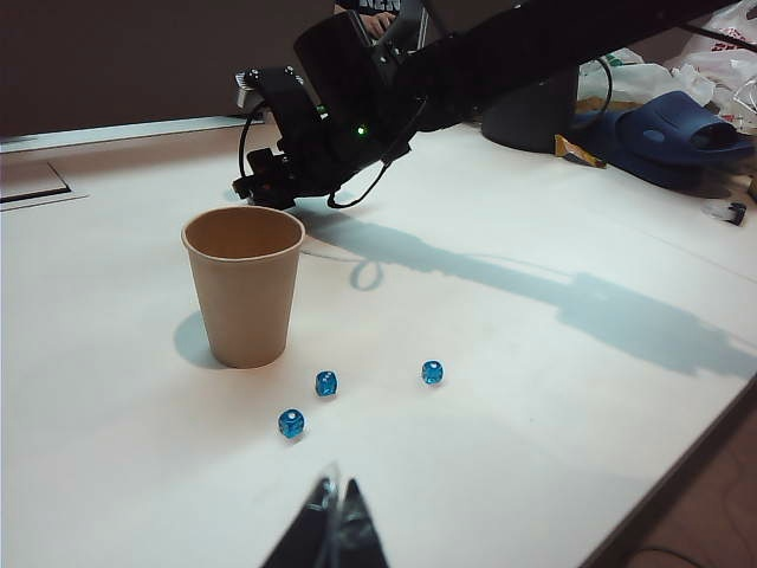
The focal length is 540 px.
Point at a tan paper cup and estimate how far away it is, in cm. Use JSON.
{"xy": [243, 249], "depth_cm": 38.2}
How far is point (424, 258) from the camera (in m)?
0.53
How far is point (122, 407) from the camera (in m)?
0.33
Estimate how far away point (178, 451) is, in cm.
30.9
